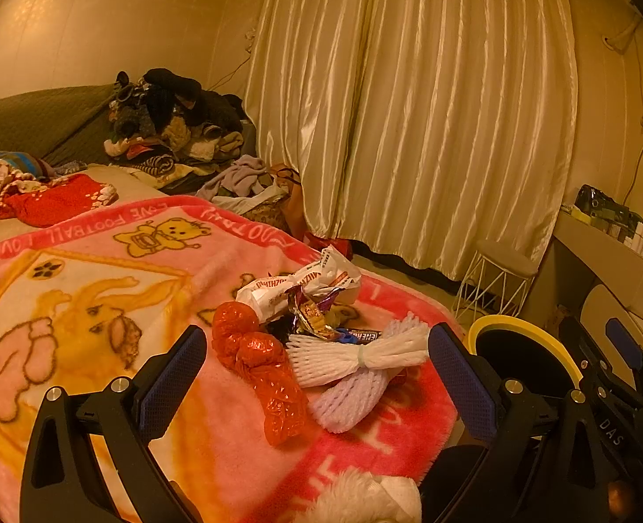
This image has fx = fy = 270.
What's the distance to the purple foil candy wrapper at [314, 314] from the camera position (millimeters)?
Around 287 mm
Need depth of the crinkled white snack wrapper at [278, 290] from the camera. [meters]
Around 0.302 m
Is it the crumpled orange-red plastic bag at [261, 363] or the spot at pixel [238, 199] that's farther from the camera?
The spot at pixel [238, 199]
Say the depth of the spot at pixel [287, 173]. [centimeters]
Around 162.3 cm
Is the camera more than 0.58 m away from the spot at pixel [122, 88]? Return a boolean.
True
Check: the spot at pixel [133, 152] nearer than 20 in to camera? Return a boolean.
False
